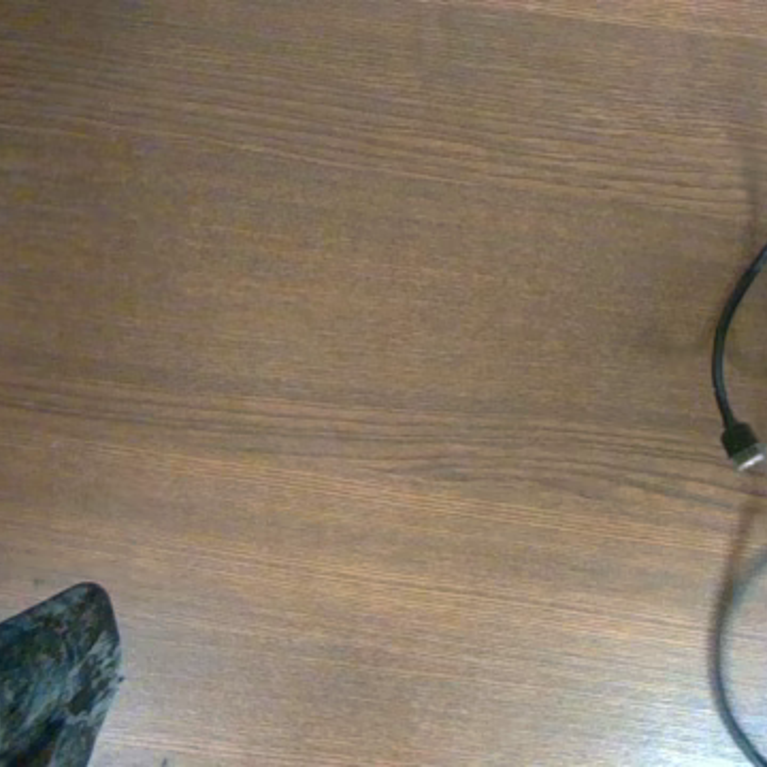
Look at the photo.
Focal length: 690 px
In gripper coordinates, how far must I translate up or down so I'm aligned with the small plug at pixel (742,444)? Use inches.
Down: 5.0 in.
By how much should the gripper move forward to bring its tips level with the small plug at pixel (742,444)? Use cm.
26.0 cm.
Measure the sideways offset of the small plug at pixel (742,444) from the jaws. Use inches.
Right: 6.1 in.
